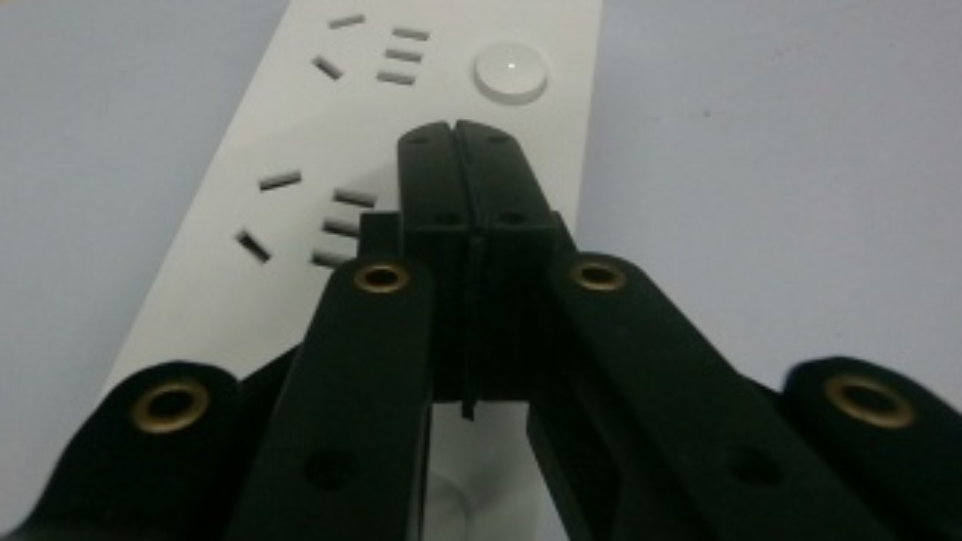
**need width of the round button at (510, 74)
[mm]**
My estimate is 14 mm.

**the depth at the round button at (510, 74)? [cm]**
It's roughly 12.5 cm from the lens.

